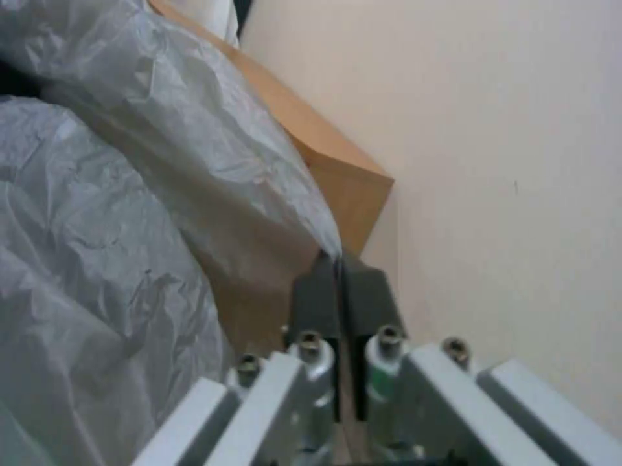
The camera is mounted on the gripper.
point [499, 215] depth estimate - 53.1 cm.
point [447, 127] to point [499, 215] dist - 14.6 cm.
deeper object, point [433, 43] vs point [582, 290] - Point [433, 43].
